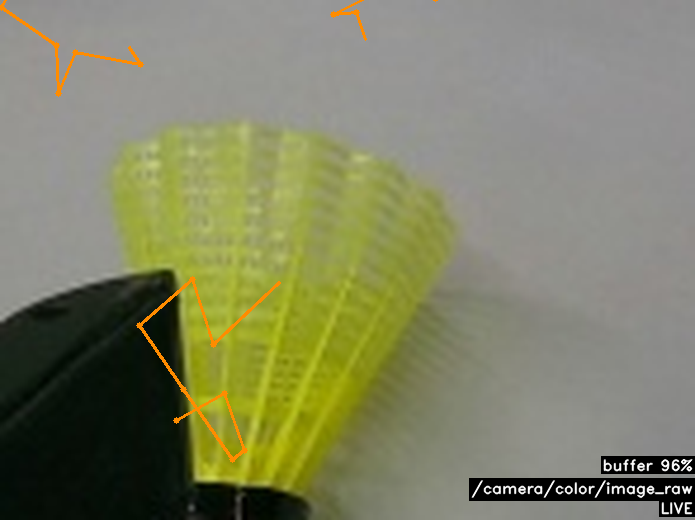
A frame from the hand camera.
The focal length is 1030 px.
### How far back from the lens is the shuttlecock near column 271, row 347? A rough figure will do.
178 mm

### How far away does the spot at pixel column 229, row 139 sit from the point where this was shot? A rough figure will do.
183 mm

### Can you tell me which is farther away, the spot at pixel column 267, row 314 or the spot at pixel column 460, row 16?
the spot at pixel column 460, row 16

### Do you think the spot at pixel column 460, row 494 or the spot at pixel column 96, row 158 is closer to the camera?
the spot at pixel column 460, row 494

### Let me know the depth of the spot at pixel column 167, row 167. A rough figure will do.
187 mm

